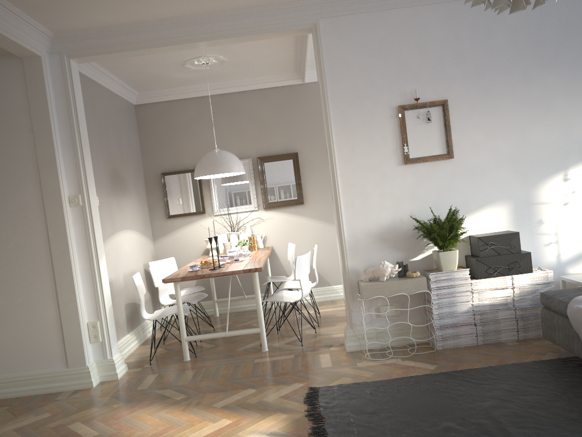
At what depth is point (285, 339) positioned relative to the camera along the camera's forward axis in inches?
184

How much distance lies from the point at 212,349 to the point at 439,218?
234 centimetres

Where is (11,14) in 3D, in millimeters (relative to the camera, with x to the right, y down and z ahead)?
(-1886, -1426, 3395)

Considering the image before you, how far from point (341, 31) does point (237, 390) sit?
2837 mm

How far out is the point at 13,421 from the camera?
3.47 metres

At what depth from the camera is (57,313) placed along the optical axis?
3.99 meters

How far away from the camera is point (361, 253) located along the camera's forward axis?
4.08 m

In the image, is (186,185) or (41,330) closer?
(41,330)

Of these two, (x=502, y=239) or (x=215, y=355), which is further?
(x=215, y=355)

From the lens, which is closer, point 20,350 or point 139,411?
point 139,411

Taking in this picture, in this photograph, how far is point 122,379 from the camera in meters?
4.11

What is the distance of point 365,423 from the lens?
277cm

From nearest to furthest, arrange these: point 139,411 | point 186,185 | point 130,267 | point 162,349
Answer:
point 139,411, point 162,349, point 130,267, point 186,185

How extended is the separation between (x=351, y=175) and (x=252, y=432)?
210cm

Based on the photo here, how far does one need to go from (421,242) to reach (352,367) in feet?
3.77

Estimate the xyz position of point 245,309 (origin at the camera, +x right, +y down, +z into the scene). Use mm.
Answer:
(-557, 1020, 6216)

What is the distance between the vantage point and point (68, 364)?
4.00 m

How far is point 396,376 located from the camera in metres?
3.42

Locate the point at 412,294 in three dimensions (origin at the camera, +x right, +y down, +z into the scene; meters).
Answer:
(0.99, 0.55, 4.09)

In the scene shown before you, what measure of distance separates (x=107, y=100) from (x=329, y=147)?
2.60 metres

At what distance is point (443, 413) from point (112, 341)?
2.72m

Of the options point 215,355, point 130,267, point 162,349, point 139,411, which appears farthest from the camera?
point 130,267

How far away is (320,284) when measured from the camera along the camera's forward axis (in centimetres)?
624
